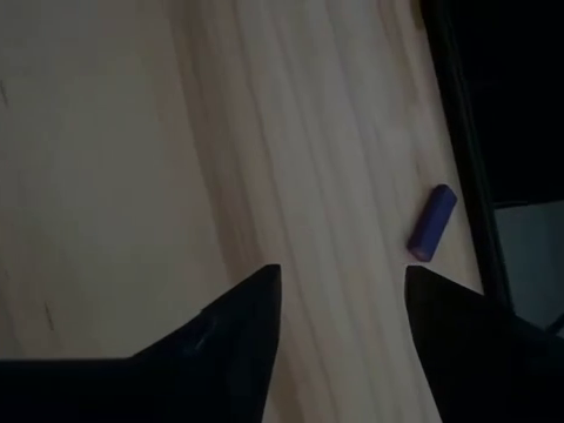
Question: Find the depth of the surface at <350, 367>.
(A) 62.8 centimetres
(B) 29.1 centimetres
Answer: (B) 29.1 centimetres

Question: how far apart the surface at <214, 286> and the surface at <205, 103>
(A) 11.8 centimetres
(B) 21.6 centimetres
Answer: (A) 11.8 centimetres

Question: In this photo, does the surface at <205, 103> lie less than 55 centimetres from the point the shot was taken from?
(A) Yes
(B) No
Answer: (A) Yes

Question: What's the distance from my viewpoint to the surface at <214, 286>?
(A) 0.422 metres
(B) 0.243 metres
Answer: (B) 0.243 metres

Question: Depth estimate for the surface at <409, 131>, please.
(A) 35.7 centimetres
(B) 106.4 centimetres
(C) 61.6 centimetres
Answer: (A) 35.7 centimetres

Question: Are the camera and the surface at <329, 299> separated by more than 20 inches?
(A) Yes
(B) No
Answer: (B) No

